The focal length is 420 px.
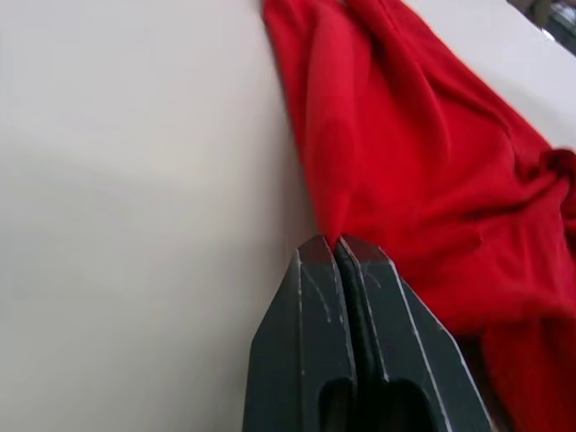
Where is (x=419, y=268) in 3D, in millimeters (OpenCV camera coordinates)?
(38, 15, 121)

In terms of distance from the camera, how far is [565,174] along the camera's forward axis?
0.210 m

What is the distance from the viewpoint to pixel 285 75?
180 millimetres

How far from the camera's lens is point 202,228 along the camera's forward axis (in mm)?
112

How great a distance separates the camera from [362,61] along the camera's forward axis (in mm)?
208

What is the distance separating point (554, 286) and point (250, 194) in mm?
109

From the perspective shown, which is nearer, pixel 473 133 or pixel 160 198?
pixel 160 198

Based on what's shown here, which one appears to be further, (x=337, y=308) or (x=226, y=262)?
(x=226, y=262)

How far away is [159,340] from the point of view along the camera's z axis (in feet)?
0.296

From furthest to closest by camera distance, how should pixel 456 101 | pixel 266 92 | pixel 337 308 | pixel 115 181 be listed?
pixel 456 101 > pixel 266 92 > pixel 115 181 > pixel 337 308

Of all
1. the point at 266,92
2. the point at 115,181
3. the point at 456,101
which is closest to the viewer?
the point at 115,181

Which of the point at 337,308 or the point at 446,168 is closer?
the point at 337,308

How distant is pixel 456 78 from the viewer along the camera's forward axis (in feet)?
0.809

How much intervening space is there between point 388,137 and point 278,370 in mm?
143

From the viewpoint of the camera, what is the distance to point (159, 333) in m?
0.091

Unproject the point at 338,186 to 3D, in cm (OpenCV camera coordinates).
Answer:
(1.4, -0.8, 11.8)

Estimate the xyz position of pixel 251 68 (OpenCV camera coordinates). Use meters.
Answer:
(-0.015, -0.061, 0.173)

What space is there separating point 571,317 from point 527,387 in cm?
2.7

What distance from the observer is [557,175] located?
0.211 meters

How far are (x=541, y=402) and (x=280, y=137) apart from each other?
118mm

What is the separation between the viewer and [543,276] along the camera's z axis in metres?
0.148

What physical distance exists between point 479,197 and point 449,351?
119mm
